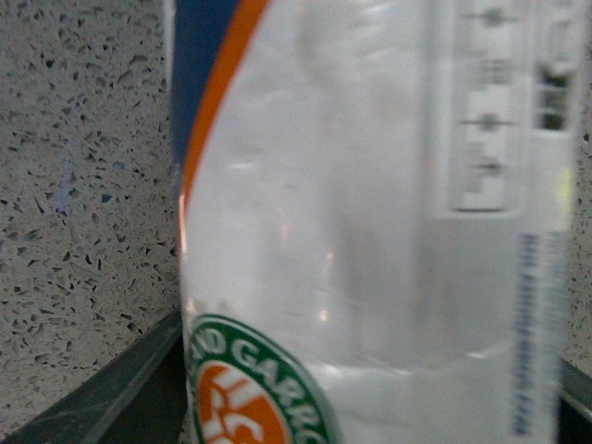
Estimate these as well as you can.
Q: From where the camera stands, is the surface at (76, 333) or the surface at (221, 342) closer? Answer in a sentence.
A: When the surface at (76, 333) and the surface at (221, 342) are compared by distance to the camera, the closer is the surface at (221, 342).
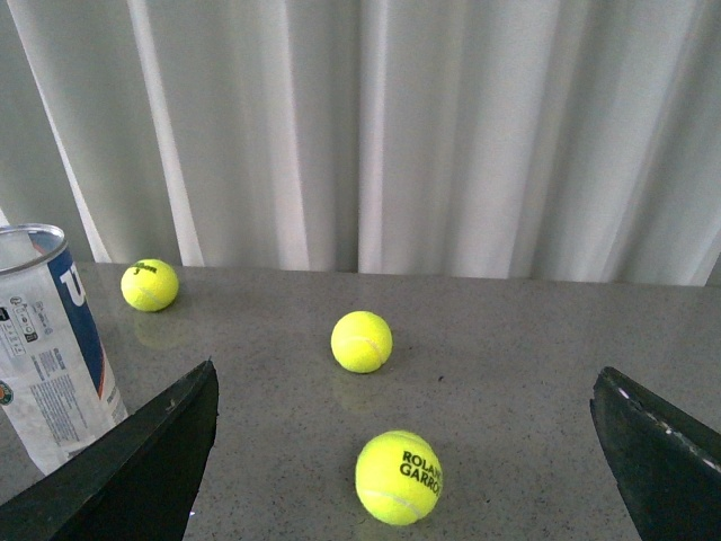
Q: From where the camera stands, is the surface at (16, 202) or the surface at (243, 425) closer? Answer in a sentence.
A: When the surface at (16, 202) and the surface at (243, 425) are compared by distance to the camera, the closer is the surface at (243, 425).
